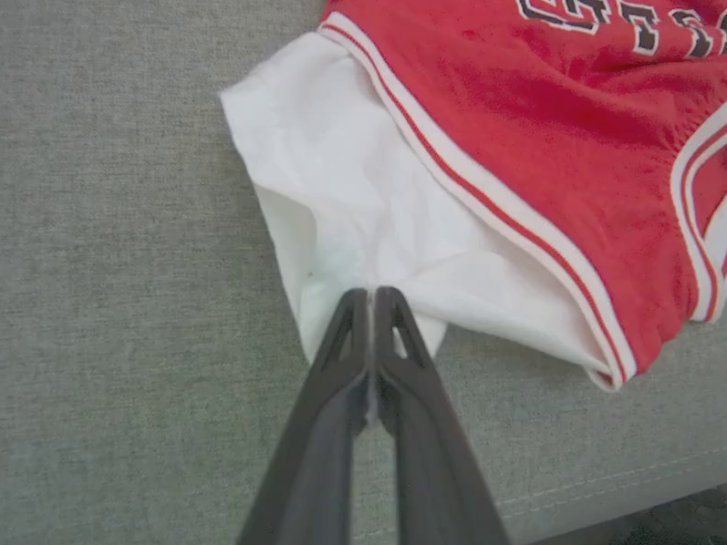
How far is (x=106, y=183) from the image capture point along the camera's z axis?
0.142 m

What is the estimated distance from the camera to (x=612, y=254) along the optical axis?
0.178 m

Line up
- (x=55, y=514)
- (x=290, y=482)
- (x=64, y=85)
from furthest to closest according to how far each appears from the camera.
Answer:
(x=64, y=85) → (x=55, y=514) → (x=290, y=482)

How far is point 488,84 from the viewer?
0.180 metres

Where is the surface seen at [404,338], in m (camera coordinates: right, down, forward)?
(0.008, 0.013, 0.089)

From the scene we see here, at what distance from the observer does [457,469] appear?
6.3 cm

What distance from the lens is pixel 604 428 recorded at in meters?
0.174

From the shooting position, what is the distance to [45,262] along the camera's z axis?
133mm

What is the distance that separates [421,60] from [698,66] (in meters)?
0.132

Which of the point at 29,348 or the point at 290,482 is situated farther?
the point at 29,348

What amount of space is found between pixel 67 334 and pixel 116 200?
0.045 metres

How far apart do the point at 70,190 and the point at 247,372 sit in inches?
3.21

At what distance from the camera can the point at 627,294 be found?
0.567 ft

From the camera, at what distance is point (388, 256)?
0.464ft

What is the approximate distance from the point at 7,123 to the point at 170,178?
2.11 inches

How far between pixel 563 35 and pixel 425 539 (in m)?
0.205

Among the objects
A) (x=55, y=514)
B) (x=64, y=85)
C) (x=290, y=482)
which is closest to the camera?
(x=290, y=482)

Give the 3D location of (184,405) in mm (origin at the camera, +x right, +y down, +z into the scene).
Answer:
(-56, 41, 137)

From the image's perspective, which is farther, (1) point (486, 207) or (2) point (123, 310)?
(1) point (486, 207)

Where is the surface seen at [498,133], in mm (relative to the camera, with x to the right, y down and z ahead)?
(55, -57, 182)

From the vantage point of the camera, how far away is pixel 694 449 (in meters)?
0.184

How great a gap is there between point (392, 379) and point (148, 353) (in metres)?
0.093

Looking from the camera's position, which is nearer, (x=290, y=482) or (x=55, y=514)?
(x=290, y=482)
